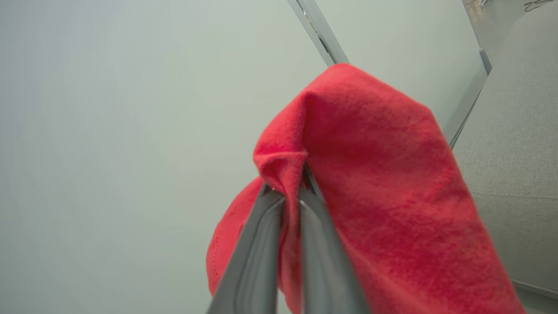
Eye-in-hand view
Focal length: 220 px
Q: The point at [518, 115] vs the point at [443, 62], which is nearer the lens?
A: point at [518, 115]
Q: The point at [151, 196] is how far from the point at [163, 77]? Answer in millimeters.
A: 236
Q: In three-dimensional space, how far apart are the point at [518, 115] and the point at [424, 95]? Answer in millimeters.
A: 446
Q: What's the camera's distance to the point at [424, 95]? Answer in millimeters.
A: 856
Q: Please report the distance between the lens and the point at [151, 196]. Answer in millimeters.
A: 430
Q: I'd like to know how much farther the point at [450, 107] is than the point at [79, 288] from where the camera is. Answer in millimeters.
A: 572
